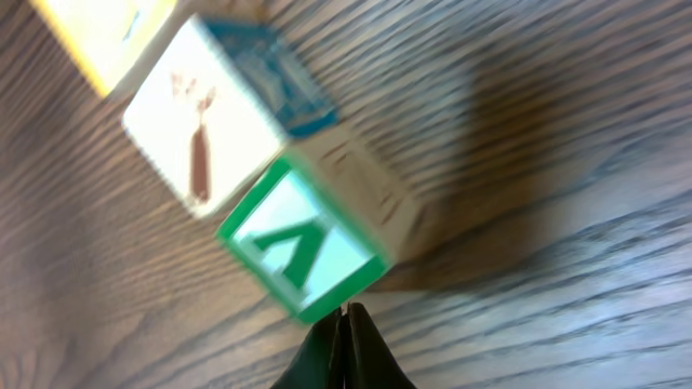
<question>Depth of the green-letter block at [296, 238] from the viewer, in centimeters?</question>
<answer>The depth is 7.2 cm.</answer>
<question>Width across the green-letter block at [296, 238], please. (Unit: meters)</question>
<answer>Roughly 0.030 m.</answer>
